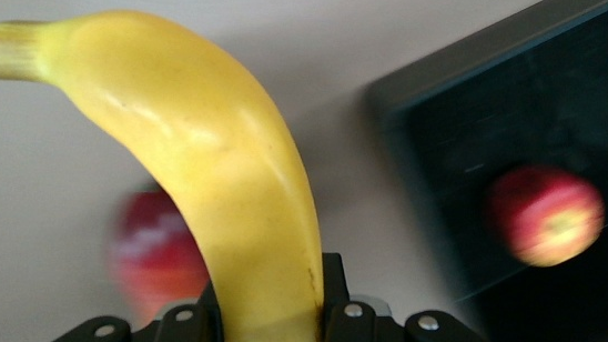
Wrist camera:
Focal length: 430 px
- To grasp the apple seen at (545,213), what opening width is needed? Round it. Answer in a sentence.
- From the image, the width of the apple seen at (545,213) is estimated at 7 centimeters.
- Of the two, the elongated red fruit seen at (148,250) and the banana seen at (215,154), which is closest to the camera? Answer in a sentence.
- Depth-wise, of the elongated red fruit seen at (148,250) and the banana seen at (215,154), the nearer is the banana.
